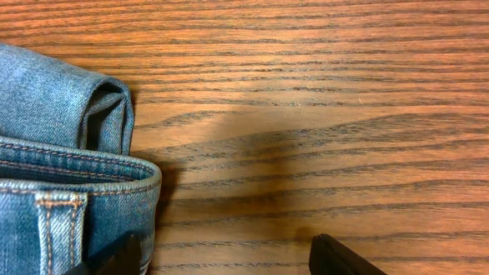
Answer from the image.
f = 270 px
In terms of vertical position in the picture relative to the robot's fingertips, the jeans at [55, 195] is further up.
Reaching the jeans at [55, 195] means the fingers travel 0.046 m left, 0.029 m up and 0.011 m back.
